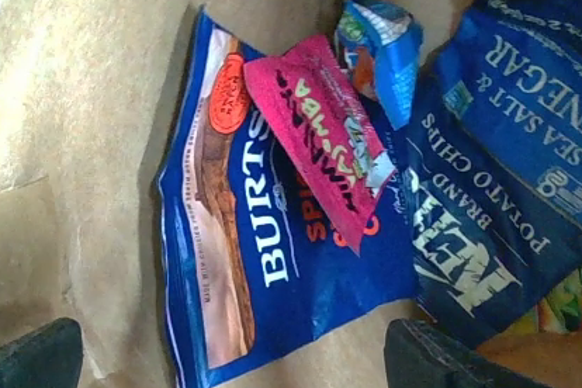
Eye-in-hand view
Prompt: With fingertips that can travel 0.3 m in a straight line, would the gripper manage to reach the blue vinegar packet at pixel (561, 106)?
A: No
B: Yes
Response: B

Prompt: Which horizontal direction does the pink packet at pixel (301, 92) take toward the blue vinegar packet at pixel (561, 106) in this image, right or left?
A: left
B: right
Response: B

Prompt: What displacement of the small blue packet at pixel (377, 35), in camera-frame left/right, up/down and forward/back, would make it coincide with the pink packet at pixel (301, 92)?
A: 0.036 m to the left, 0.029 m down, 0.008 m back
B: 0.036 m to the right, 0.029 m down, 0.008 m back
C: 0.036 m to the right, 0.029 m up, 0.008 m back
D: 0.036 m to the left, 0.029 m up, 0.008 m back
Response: A

